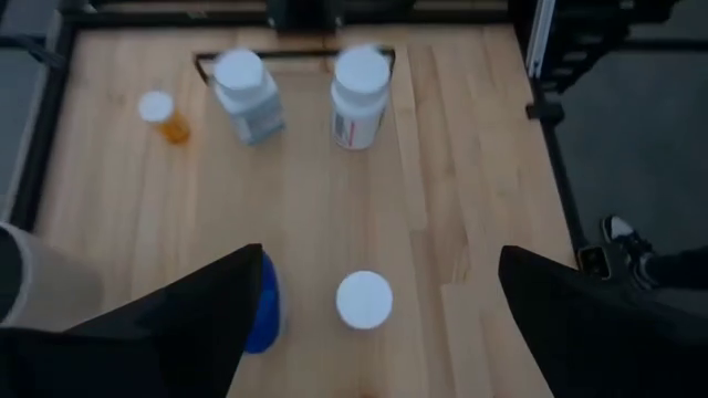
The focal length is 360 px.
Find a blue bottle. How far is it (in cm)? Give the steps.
Location: (267, 324)
Endpoints: (259, 353), (275, 272)
Span in pixels = √((275 − 259)² + (353 − 272)²) = 83 px
Actual span ≈ 5.2 cm
Depth = focal length × actual span ÷ span in pixels = 360 × 5.2 ÷ 83 = 22.6 cm
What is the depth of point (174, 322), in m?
0.062
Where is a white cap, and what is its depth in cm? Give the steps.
Location: (365, 294)
Endpoints: (364, 271), (364, 328)
Span in pixels = 328 − 271 = 57 px
Actual span ≈ 3.7 cm
Depth = focal length × actual span ÷ span in pixels = 360 × 3.7 ÷ 57 = 23.4 cm
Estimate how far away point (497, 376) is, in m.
0.439
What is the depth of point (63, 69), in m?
0.538
